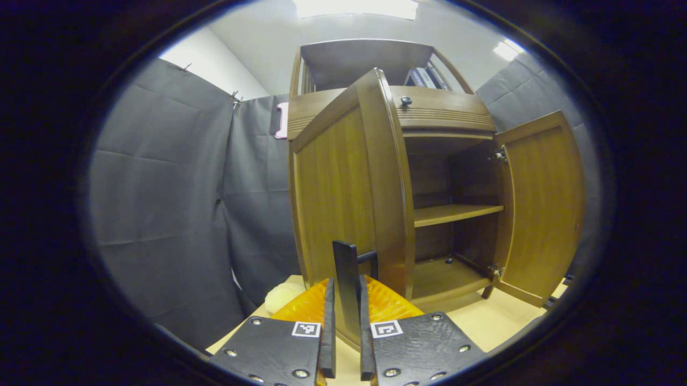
Between the spot at pixel (460, 118) and the spot at pixel (447, 147), the greater distance from the camera belongs to the spot at pixel (447, 147).
Of the shoe cabinet at (429, 112) and the spot at pixel (206, 143), the one in front from the camera's view is the shoe cabinet at (429, 112).
The 3D distance between the shoe cabinet at (429, 112) and the spot at pixel (206, 143) comes to 112.8 centimeters.
